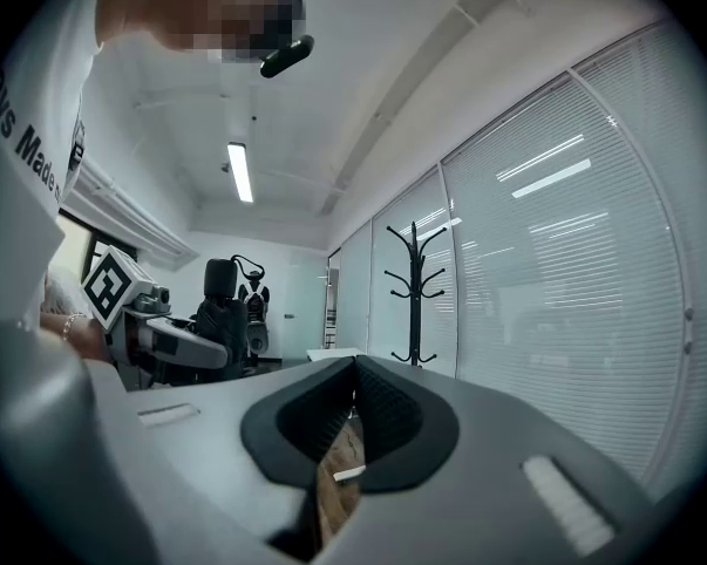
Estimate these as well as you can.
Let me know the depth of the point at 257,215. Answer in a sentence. The camera sees the point at 257,215 at a depth of 3.84 m.
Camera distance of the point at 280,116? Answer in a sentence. The point at 280,116 has a depth from the camera of 1.76 m.
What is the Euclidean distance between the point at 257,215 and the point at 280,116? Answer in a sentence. As the crow flies, the point at 257,215 to the point at 280,116 is 2.55 m.
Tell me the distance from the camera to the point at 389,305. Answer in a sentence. The range from the camera to the point at 389,305 is 1.90 m.
